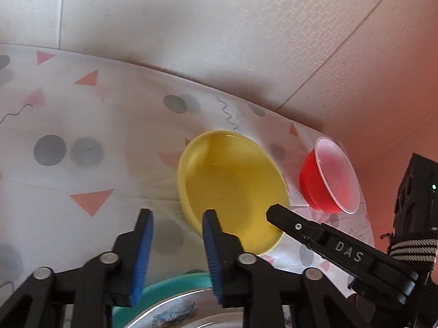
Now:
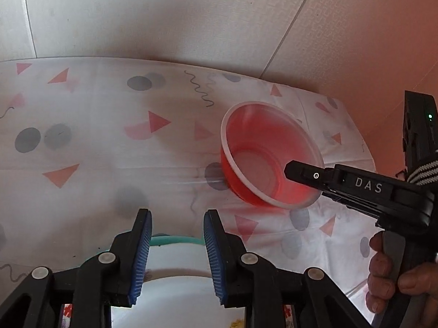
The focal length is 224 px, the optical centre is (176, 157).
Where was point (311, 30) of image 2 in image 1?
[334, 76]
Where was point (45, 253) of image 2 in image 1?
hidden
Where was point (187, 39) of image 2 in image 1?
[223, 64]
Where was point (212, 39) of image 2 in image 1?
[246, 69]
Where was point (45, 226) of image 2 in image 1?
[74, 257]
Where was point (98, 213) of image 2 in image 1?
hidden
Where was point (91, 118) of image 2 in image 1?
[125, 137]
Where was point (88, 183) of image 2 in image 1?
[123, 213]
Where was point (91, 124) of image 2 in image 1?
[125, 144]
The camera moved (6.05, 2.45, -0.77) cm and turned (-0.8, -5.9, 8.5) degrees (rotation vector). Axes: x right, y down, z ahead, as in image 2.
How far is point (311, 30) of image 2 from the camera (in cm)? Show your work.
Match in image 1: (334, 76)
Lens distortion: too large to triangulate
Depth by eye ≈ 28.9 cm
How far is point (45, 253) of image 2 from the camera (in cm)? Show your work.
Match in image 1: hidden, so can't triangulate
Depth by eye ≈ 14.7 cm
